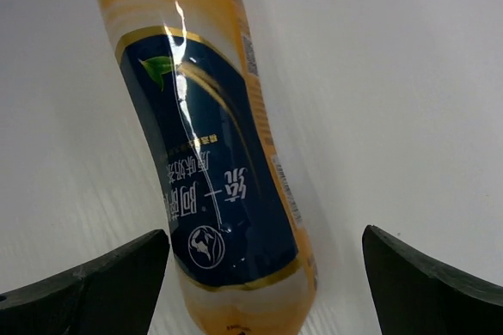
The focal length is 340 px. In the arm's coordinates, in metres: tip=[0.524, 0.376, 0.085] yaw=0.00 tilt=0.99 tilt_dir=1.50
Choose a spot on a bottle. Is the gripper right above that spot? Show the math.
Bottle: at (180, 33)
Where the gripper would land: (264, 234)
Offset right in the image ≈ -0.035 m
Offset up in the image ≈ 0.083 m
Image right, in the arm's axes = (cos(yaw), sin(yaw)) = (cos(0.00), sin(0.00)) = (1.000, 0.000)
Image up, in the arm's axes = (-sin(yaw), cos(yaw)) = (0.000, 1.000)
Move = offset right × image right + offset up × image up = -0.035 × (1.000, 0.000) + 0.083 × (0.000, 1.000) = (-0.035, 0.083) m
New position = tip + move = (0.524, 0.376) + (-0.035, 0.083) = (0.489, 0.459) m
Distance to move = √((-0.035)² + 0.083²) = 0.090 m
Lined up (within 0.02 m)? 0.090 ≥ 0.02, so no
